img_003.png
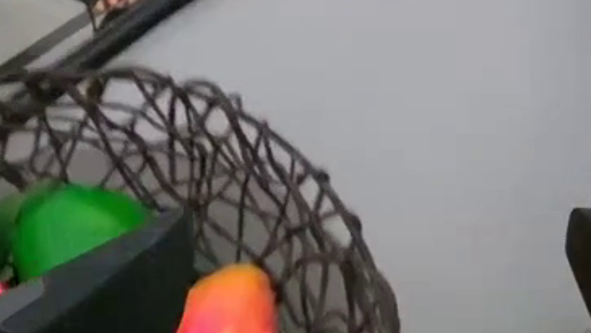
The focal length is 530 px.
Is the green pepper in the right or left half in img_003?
Left.

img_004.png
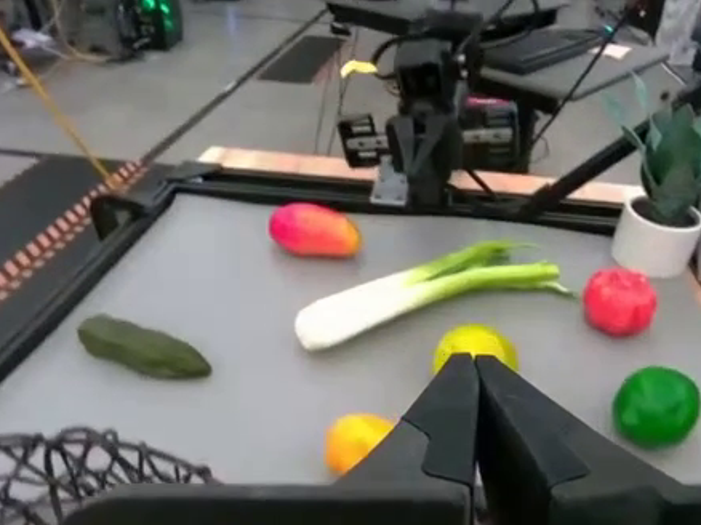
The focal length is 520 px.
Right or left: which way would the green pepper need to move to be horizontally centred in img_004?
Left.

